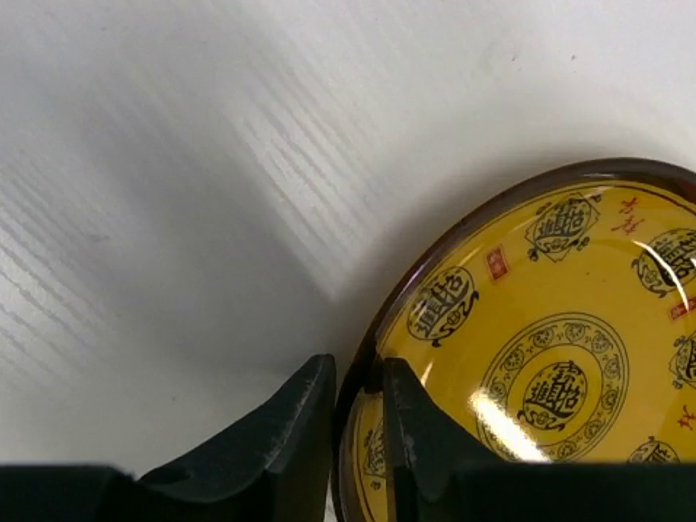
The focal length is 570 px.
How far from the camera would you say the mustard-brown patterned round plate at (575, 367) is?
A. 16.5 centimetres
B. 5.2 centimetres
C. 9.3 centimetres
A
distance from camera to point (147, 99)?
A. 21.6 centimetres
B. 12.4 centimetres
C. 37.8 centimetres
B
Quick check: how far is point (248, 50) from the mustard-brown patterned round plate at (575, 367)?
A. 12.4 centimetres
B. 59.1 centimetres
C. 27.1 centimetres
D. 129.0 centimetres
A
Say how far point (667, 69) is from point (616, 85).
1.8 centimetres.
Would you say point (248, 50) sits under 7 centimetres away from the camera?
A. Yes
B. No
B
